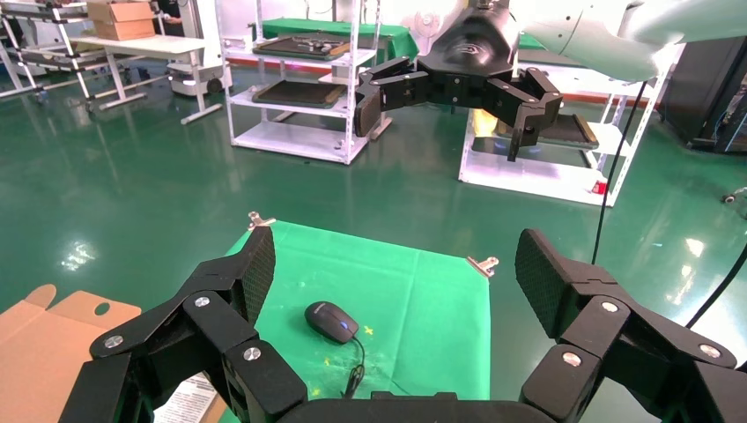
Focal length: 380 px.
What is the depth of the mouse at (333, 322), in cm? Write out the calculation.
Real span ≈ 9.5 cm
Opposite edges: (308, 306), (353, 336)
Span in pixels = √((353 − 308)² + (336 − 306)²) = 54 px
Depth = focal length × real span ÷ span in pixels = 380 × 9.5 ÷ 54 = 66.9 cm
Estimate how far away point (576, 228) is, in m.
2.126
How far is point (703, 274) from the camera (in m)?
1.793
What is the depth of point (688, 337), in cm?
9.6
